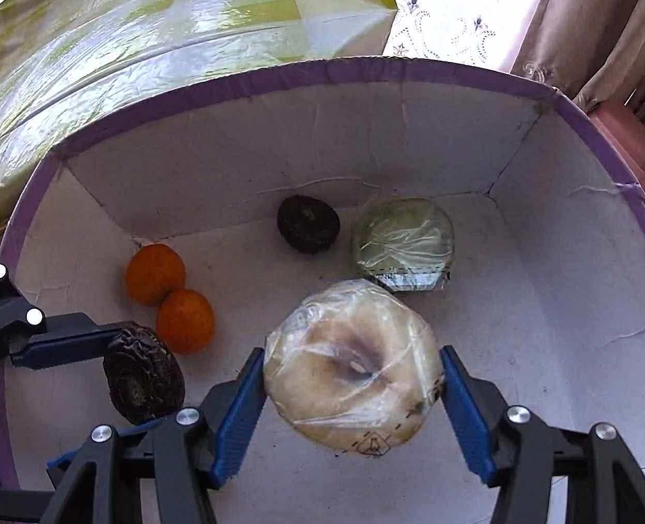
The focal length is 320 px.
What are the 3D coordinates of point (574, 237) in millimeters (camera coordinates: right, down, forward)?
(160, -18, 157)

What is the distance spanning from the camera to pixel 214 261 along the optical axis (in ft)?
0.690

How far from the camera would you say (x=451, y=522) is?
13.4cm

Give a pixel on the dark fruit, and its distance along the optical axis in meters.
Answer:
(142,379), 0.095 meters

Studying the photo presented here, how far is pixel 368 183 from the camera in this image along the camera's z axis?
8.45 inches

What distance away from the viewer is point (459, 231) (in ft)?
0.721

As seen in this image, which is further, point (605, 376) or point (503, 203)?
point (503, 203)

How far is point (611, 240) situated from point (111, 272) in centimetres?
31.4

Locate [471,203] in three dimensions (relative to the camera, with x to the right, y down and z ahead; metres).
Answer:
(0.117, -0.047, 0.230)

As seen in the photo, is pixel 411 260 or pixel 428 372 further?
pixel 411 260

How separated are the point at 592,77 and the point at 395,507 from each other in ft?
3.340

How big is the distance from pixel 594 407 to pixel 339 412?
186 millimetres

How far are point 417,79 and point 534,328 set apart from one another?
0.593ft

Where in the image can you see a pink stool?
(624, 136)

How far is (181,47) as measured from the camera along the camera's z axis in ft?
0.501

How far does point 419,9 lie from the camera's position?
2.182ft

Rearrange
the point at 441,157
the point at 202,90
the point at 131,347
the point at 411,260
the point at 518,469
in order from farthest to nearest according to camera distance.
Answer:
the point at 441,157 > the point at 411,260 > the point at 202,90 > the point at 131,347 > the point at 518,469

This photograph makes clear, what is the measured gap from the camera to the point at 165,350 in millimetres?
105

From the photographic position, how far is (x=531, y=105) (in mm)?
147
